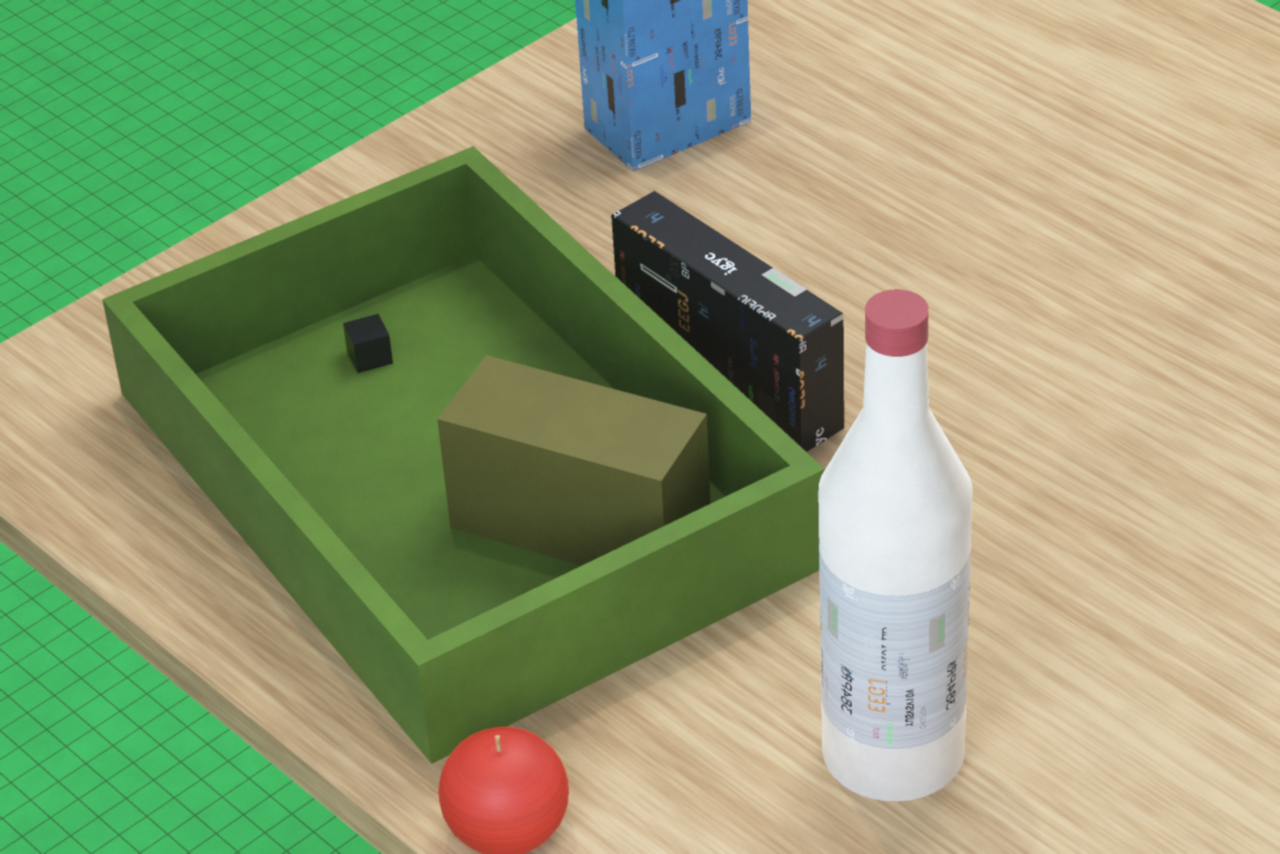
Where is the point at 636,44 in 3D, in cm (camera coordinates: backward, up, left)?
(-200.1, 24.6, 0.2)

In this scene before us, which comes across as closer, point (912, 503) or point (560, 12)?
point (912, 503)

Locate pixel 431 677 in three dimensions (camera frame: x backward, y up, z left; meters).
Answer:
(-1.628, -0.131, 0.109)

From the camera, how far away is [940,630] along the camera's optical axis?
155.7 cm

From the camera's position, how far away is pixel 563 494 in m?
1.742

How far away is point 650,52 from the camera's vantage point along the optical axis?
6.599 feet

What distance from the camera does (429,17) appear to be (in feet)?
12.342

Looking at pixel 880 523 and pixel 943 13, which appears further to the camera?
pixel 943 13

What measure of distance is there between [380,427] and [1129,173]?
1.740ft

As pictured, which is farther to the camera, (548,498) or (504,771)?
(548,498)

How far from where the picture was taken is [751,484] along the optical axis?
1711mm

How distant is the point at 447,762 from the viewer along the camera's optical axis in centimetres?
159.9

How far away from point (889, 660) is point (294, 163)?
209.4cm

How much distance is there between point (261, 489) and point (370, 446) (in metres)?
0.137

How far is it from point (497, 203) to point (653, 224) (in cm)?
11.7

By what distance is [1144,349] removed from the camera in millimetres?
1899

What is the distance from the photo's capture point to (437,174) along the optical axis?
76.52 inches
